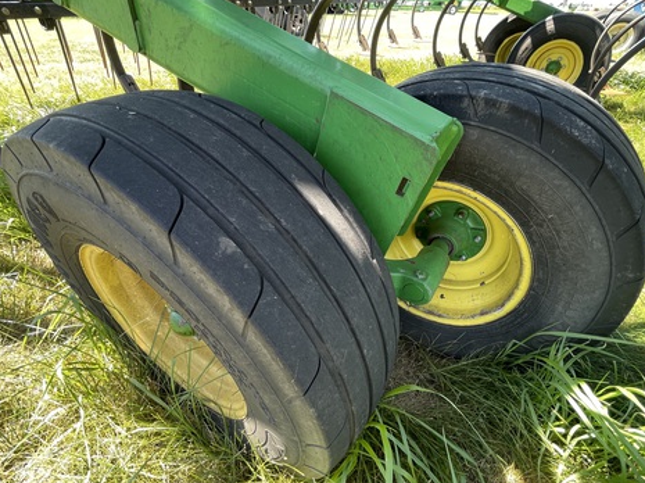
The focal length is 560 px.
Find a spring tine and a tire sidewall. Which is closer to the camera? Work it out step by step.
Spring tine: pixel (67, 56), depth ≈ 214.0 cm
Tire sidewall: pixel (182, 293), depth ≈ 89.9 cm
Compare the depths: 89.9 < 214.0
Closer to the camera: tire sidewall
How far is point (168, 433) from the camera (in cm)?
119.2
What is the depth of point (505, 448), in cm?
122.3
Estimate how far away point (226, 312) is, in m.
0.864
